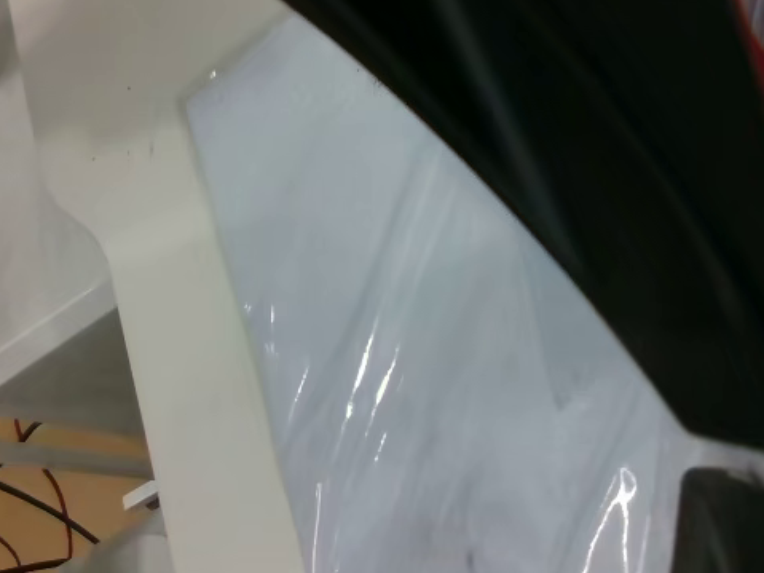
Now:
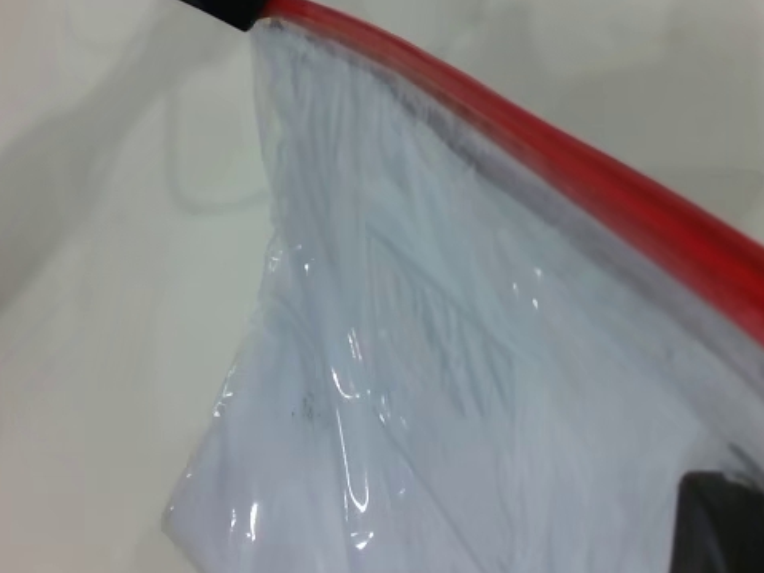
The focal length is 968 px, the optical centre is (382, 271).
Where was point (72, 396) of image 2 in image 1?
[263, 153]
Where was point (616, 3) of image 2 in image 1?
out of view
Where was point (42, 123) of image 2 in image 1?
out of view
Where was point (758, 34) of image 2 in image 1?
out of view
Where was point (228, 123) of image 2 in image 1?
out of view
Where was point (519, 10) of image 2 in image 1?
out of view
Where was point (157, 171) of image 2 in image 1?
out of view
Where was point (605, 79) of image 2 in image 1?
out of view
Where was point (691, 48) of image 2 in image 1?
out of view
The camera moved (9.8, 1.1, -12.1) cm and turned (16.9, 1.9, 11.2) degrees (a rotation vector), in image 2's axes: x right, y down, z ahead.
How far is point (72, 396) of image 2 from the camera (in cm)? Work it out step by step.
Match in image 1: (263, 153)
Lens distortion: small
Corrected for the turn = (263, 153) rotated by (-16.9, -1.9, -11.2) degrees = (236, 468)
Disparity in x = 236 - 72 = 164 px
Pixels from centre = 236 - 382 = -146 px
Depth = (focal length * move right - pixels from centre * move ahead) / disparity = (968 * 9.8 - (-146) * (-12.1)) / 164 = (9486.4 - 1766.6) / 164 = 7719.8 / 164 = 47.1 cm
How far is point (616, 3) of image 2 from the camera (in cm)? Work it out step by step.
Match in image 1: out of view, so can't triangulate
Depth ≈ 35.9 cm
